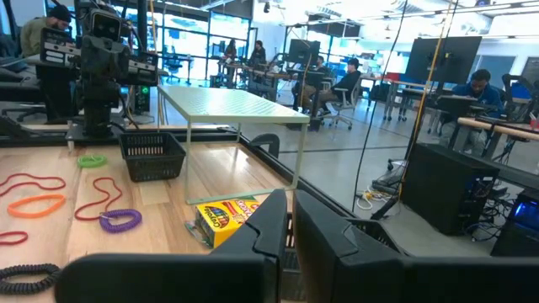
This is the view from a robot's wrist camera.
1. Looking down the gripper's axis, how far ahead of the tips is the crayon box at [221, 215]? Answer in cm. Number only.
24.1
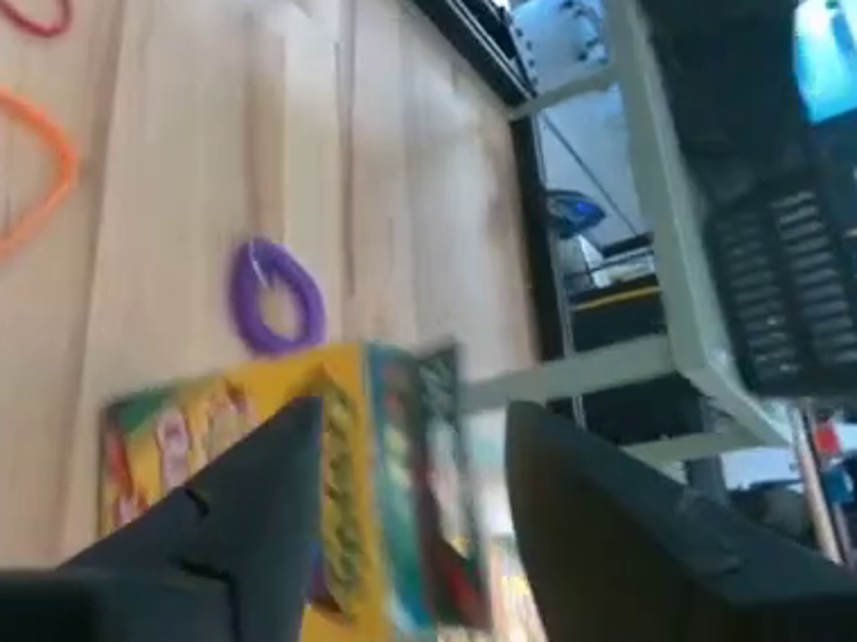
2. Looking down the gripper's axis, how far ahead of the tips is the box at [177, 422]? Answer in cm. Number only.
8.8
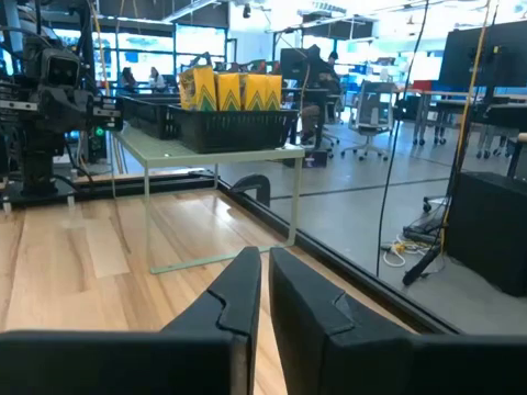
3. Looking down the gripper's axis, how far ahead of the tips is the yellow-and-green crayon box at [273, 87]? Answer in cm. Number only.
40.4
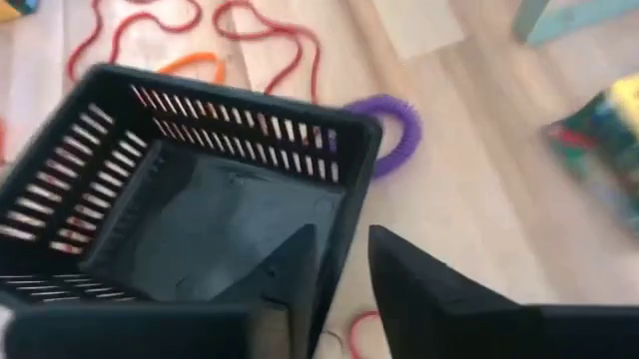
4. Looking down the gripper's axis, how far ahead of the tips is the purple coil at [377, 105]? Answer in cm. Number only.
9.5
